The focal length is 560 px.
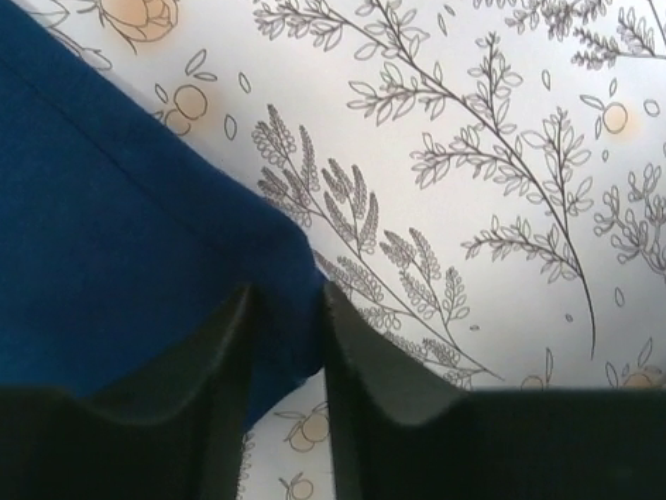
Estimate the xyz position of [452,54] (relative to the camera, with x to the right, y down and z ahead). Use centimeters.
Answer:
(3.4, -5.6, 15.7)

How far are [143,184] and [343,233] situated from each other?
5.7cm

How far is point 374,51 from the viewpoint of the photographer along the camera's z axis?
0.151 m

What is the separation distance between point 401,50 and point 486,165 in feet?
0.140

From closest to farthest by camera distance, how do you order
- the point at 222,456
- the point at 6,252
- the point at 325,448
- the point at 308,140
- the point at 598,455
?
the point at 598,455
the point at 222,456
the point at 6,252
the point at 308,140
the point at 325,448

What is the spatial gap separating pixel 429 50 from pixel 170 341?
10.7 centimetres

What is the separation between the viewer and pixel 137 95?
135 millimetres

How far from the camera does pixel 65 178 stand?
130 mm

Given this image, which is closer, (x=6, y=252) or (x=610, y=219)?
(x=6, y=252)

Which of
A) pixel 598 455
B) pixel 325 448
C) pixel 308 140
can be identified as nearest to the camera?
pixel 598 455

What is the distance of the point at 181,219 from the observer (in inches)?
5.52

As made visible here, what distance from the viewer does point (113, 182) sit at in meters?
0.134

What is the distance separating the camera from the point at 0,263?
0.427ft

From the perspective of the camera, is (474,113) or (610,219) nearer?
(474,113)

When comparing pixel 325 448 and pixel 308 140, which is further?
pixel 325 448

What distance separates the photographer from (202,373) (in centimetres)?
8.5

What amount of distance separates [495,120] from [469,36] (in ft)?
0.084

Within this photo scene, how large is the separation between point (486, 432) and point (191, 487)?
0.039m

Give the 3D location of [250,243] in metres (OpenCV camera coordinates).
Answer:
(-0.022, -0.002, 0.145)

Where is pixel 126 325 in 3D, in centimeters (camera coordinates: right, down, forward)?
(-5.4, 2.0, 14.2)

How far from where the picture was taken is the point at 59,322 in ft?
0.450

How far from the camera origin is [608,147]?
17.8 cm
